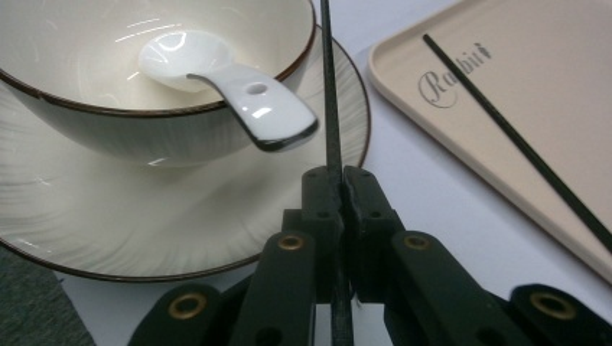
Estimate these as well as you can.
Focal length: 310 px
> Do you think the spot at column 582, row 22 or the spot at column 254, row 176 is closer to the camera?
the spot at column 254, row 176
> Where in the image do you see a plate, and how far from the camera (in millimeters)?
column 108, row 238, 125mm
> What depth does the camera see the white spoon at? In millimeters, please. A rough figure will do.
about 83mm
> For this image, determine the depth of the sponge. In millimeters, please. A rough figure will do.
sponge not visible
